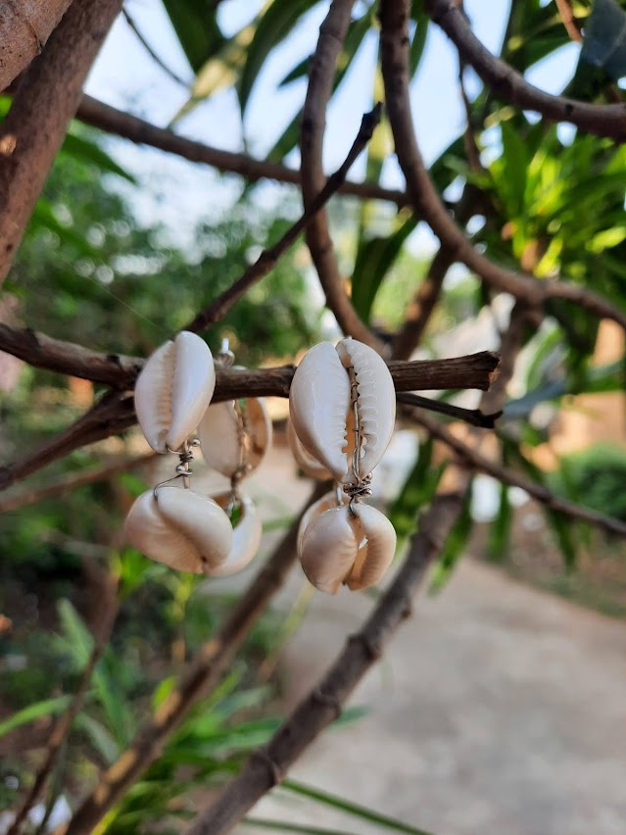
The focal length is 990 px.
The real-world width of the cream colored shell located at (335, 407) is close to 1.8 cm.
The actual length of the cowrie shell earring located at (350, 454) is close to 4.3 cm.
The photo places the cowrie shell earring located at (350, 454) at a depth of 18.0 cm.
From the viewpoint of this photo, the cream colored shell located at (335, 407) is 17.2 cm away.
